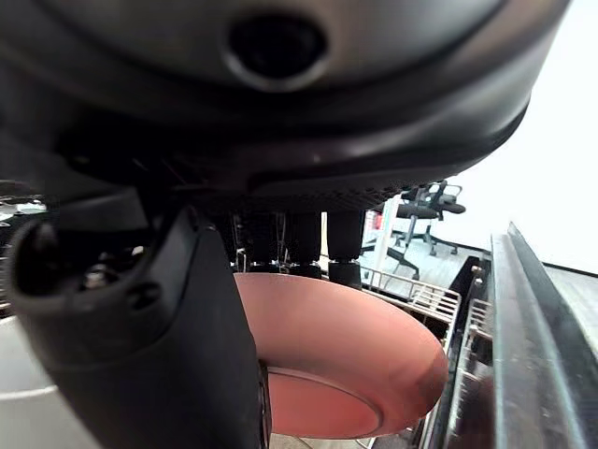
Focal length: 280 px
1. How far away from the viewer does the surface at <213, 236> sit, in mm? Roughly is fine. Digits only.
65
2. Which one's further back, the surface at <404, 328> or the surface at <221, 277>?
surface at <404, 328>
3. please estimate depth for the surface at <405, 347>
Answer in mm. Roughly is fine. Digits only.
115
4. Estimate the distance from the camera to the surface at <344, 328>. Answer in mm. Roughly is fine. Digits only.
110
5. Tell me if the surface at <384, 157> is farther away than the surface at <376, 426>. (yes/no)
No.
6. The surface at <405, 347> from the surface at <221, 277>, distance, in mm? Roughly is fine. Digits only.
85
